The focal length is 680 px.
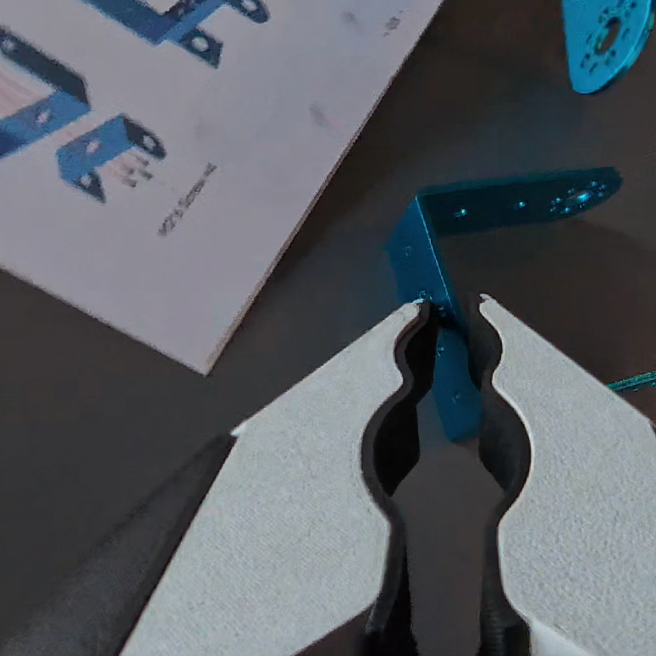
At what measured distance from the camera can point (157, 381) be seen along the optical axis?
0.508 ft

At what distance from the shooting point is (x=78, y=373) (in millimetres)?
153

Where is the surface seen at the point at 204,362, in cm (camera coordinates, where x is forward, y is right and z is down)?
(15.8, -2.5, 0.9)

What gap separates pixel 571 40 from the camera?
0.158m

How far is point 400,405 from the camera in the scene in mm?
102

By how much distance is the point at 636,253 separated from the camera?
19.0 cm

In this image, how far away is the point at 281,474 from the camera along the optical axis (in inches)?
3.57

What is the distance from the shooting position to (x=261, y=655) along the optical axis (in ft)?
0.223

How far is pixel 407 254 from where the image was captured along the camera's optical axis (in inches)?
6.41

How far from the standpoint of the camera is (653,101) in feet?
0.694
